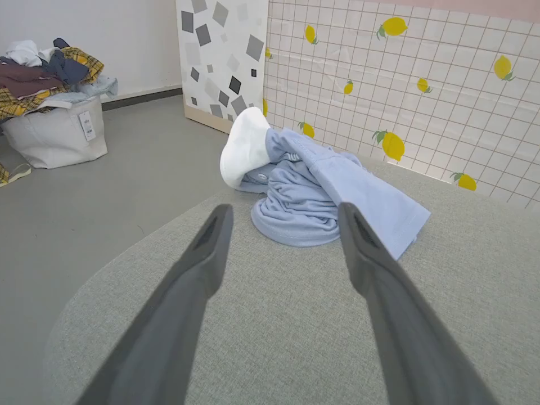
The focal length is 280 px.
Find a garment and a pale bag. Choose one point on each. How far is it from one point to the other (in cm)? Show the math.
Garment: at (26, 80), depth ≈ 88.1 cm
Pale bag: at (46, 136), depth ≈ 101.2 cm
Difference in the image plane ≈ 16.6 cm
Depth difference = 101.2 - 88.1 = 13.1 cm
Distance = √(difference in the image plane² + depth difference²) = √(16.6² + 13.1²) = 21.1 cm
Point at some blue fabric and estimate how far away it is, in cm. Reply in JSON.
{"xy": [319, 178], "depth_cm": 29.5}
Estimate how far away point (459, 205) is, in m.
0.390
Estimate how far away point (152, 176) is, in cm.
110.4
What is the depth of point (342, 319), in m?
0.232
